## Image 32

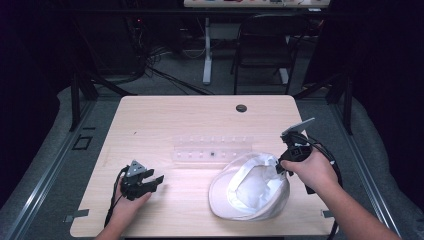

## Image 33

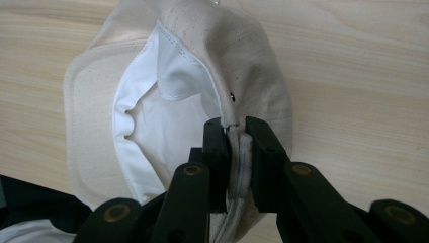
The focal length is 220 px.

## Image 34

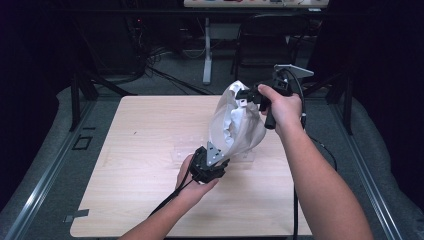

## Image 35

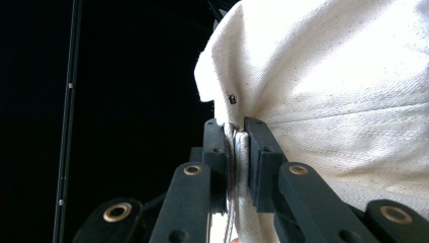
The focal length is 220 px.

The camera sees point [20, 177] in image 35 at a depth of 958 mm.
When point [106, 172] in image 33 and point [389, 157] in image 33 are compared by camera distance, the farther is point [106, 172] in image 33.
